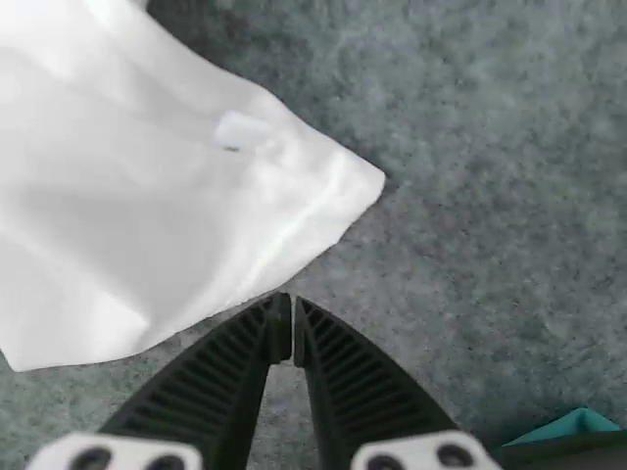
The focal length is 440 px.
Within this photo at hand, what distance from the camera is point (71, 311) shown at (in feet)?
0.572

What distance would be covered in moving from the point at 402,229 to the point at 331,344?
2.66 inches

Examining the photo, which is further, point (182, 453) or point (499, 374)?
point (499, 374)

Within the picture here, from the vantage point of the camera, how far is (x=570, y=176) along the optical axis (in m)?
0.155

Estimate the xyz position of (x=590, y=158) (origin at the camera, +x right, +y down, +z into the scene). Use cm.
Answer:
(9.2, -2.7, 15.2)

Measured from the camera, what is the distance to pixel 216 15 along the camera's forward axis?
134mm

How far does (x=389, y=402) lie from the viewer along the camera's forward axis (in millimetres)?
89

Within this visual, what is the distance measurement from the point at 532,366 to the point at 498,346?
2.0cm

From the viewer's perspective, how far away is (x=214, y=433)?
8.1 centimetres

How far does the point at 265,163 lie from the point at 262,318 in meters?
0.051

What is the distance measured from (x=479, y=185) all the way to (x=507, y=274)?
4.0 centimetres

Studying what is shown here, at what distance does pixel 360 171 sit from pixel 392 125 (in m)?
0.019

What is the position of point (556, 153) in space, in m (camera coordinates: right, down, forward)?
(0.080, -0.028, 0.152)

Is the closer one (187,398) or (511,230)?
(187,398)

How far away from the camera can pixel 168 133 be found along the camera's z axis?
0.485 feet

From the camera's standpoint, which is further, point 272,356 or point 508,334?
point 508,334

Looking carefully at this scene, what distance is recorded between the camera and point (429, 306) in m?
0.178

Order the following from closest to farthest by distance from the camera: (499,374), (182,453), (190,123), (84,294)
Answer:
1. (182,453)
2. (190,123)
3. (84,294)
4. (499,374)

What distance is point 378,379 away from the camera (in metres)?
0.096

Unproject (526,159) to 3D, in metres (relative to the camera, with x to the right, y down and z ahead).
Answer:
(0.070, -0.026, 0.153)

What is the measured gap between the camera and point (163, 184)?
15.0 centimetres

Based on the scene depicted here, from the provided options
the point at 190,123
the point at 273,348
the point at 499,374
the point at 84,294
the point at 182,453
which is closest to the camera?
the point at 182,453

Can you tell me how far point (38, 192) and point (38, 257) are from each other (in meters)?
0.026
